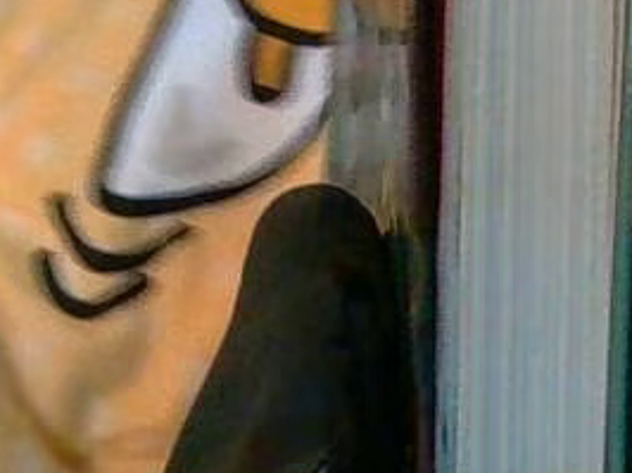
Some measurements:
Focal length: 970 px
Is the gap between the camera and the spot at (310, 367) smaller than 3.6 cm? Write 1 for yes and 0 for no. Answer: 0
Is the gap between the camera and the spot at (310, 352) smaller than 10 cm? Write 1 for yes and 0 for no. Answer: 1
Is the gap between the camera and the spot at (288, 32) smaller than 20 cm? Write 1 for yes and 0 for no. Answer: 0
Is the gap between the camera and the spot at (86, 169) smaller than 42 cm? Write 1 for yes and 0 for no. Answer: 1
Is the gap between the camera and the spot at (478, 191) smaller than 10 cm? Write 1 for yes and 0 for no. Answer: 1
